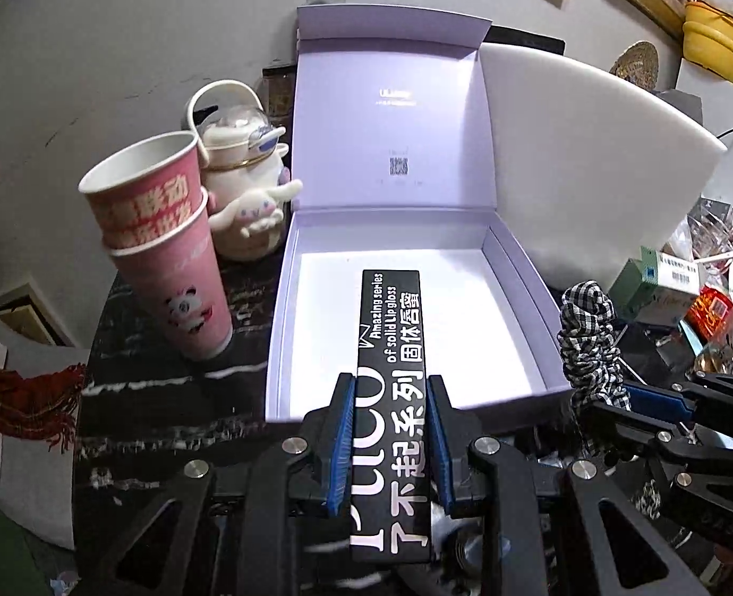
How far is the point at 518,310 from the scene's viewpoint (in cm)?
29.6

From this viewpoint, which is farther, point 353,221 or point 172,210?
point 353,221

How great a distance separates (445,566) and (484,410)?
10.5 cm

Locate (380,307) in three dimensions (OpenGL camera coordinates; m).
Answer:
(0.005, -0.004, -0.133)

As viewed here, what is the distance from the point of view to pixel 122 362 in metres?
0.254

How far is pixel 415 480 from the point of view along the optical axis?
0.091 m

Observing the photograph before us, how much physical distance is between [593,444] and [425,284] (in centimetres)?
22.9

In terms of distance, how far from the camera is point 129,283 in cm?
18.6

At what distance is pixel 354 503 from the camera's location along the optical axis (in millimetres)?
87

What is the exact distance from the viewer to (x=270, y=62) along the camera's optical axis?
406mm

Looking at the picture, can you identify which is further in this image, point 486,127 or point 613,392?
point 486,127

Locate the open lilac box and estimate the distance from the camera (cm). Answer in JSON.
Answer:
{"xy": [282, 322], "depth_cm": 23.8}

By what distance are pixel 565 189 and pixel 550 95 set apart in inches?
4.00

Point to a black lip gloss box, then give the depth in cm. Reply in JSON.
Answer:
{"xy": [390, 408], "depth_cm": 10.7}

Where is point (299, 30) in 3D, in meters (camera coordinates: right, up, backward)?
(-0.085, 0.314, -0.283)

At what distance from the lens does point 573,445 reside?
7.62 inches

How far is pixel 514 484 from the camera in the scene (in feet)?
0.201

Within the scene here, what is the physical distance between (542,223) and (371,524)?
33.6cm

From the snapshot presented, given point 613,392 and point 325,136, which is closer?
point 613,392
